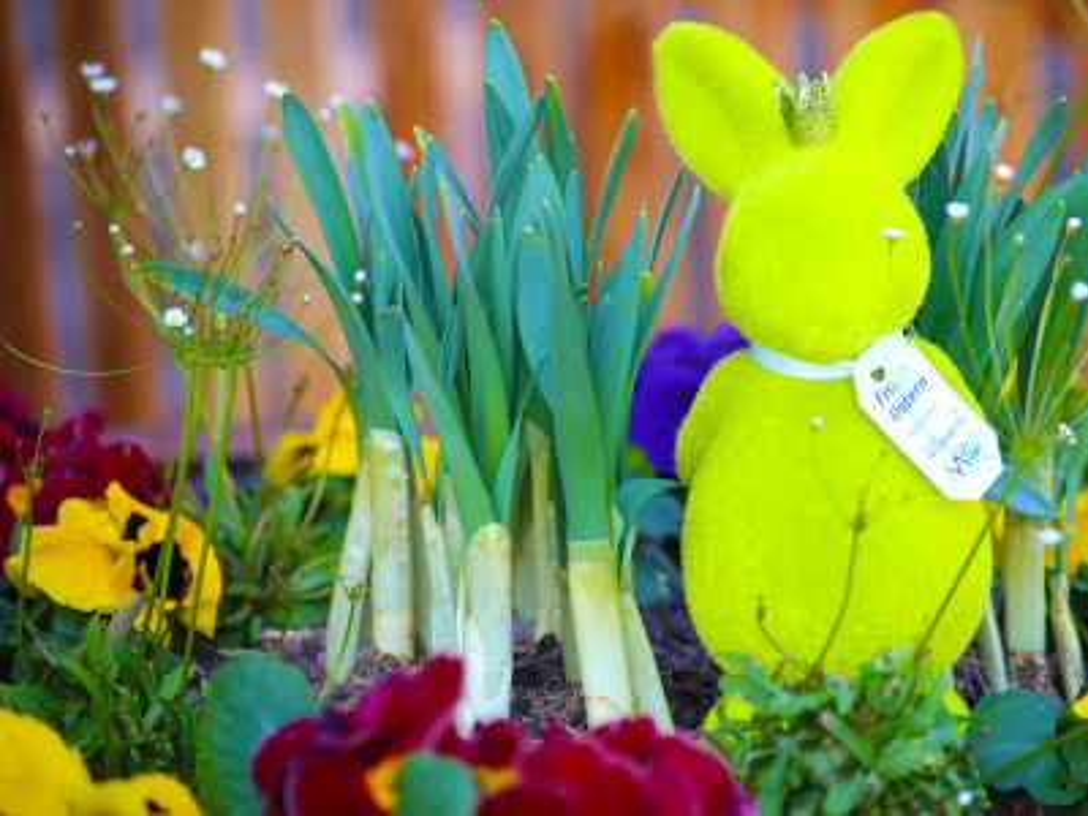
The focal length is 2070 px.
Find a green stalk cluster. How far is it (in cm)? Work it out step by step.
Location: (488, 393)
Endpoints: (493, 23), (504, 714)
Apparent span = sqrt((504 - 493)**2 + (714 - 23)**2) = 691 px
Real span ~ 19.5 cm
Depth = focal length * real span / apparent span = 2070 * 19.5 / 691 = 58.4 cm
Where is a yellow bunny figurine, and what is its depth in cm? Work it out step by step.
Location: (806, 335)
Endpoints: (806, 80), (828, 667)
Apparent span = sqrt((828 - 806)**2 + (667 - 80)**2) = 587 px
Real span ~ 15.5 cm
Depth = focal length * real span / apparent span = 2070 * 15.5 / 587 = 54.7 cm
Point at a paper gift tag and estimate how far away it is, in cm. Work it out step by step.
Location: (926, 417)
Endpoints: (869, 349), (986, 490)
Apparent span = sqrt((986 - 869)**2 + (490 - 349)**2) = 183 px
Real span ~ 4.8 cm
Depth = focal length * real span / apparent span = 2070 * 4.8 / 183 = 54.3 cm
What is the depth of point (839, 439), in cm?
54.2
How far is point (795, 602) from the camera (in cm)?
54.3
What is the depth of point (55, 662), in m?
0.608
